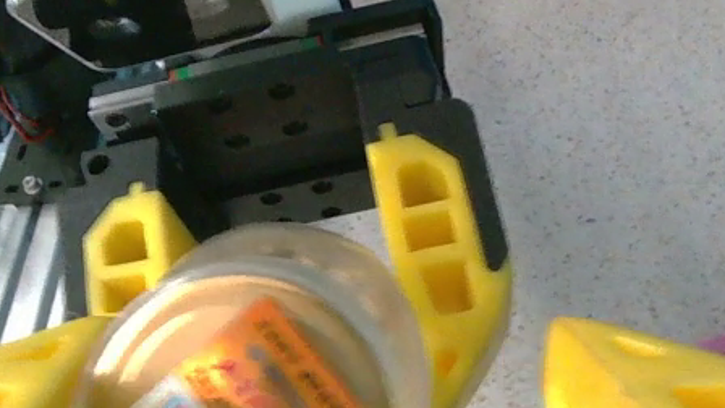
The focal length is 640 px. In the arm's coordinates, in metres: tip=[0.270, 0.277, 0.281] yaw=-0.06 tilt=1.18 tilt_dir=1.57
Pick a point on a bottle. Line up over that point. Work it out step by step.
Bottle: at (251, 371)
Spot straight below the gripper: (335, 352)
Error right in the picture ≈ -0.006 m
Error up in the picture ≈ -0.010 m
Picture right, in the arm's axes = (cos(yaw), sin(yaw)) = (cos(-0.06), sin(-0.06)) = (0.998, -0.060)
Picture up, in the arm's axes = (-sin(yaw), cos(yaw)) = (0.060, 0.998)
Move = error right × picture right + error up × picture up = -0.006 × (0.998, -0.060) + (-0.010) × (0.060, 0.998) = (-0.007, -0.010) m
Target = tip + move = (0.270, 0.277) + (-0.007, -0.010) = (0.263, 0.267) m
Distance to move = √((-0.007)² + (-0.010)²) = 0.012 m
Lined up to begin with (within 0.02 m)? 0.012 < 0.02, so yes
